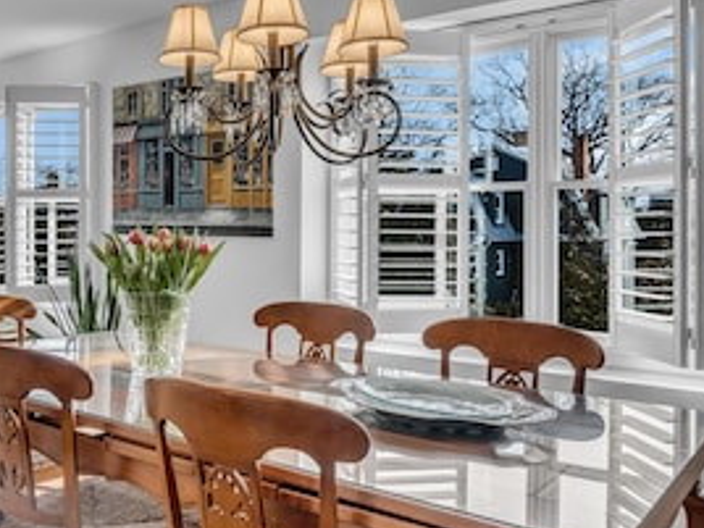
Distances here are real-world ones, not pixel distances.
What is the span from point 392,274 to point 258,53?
1.70 meters

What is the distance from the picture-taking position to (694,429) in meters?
2.08

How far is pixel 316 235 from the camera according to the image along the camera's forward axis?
4108 millimetres

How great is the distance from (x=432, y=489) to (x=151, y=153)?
3.43m

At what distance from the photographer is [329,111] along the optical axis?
2.24 m

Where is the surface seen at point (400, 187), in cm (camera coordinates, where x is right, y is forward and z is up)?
(19, 382, 34)

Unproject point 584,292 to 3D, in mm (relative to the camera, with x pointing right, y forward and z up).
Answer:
(909, 3755, -109)

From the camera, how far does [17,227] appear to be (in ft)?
15.6

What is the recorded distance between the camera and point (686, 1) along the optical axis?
2.98m

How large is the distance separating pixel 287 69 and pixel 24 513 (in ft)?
4.21

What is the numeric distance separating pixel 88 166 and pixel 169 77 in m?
0.80

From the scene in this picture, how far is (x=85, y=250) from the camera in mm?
4819

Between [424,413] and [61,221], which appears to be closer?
[424,413]

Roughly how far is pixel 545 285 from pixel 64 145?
9.20ft

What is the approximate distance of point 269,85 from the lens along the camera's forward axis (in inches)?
84.6

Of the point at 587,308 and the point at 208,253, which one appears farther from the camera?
the point at 587,308

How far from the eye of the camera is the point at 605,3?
140 inches

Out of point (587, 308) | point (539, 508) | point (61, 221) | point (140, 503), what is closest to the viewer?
point (539, 508)

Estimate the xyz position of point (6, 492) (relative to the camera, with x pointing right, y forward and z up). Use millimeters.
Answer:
(-850, 1972, -569)

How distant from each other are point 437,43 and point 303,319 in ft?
4.83

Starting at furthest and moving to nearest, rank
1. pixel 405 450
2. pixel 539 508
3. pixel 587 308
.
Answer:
pixel 587 308 → pixel 405 450 → pixel 539 508

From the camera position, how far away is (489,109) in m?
3.91
